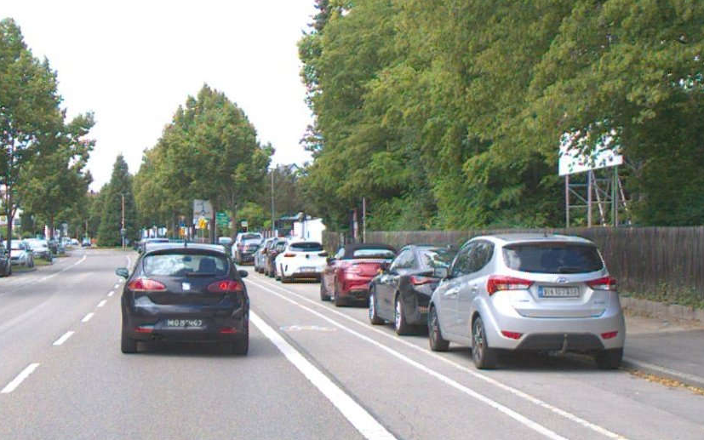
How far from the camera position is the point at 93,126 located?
227ft

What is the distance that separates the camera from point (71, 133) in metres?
68.9

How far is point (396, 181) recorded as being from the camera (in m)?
54.9

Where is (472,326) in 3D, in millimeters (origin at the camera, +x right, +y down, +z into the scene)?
(1512, 1284, 17560)

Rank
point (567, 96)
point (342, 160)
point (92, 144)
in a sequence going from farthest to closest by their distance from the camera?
point (92, 144), point (342, 160), point (567, 96)

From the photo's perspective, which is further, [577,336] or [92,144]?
[92,144]

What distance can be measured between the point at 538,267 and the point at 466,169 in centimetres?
2151

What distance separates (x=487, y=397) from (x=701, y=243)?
9.65 metres

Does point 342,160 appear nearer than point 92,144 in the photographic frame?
Yes

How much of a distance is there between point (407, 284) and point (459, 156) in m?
16.8

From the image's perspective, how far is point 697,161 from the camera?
23.8 metres

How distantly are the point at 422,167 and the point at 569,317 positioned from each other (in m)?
30.9

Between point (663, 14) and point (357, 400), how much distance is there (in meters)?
11.6

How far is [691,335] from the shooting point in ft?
64.8

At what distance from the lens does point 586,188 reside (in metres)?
39.1

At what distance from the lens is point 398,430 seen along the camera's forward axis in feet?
37.1

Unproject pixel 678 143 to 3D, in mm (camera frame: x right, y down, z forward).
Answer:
(5835, -1312, 25476)

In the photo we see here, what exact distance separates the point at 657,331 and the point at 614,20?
483 cm

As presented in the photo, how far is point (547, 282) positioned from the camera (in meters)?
16.8

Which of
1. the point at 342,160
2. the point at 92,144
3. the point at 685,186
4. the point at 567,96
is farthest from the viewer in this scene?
the point at 92,144

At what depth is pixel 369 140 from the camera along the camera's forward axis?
57.1m

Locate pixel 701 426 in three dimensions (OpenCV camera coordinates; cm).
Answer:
(292, 166, 1188)

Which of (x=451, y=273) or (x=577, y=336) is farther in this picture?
(x=451, y=273)
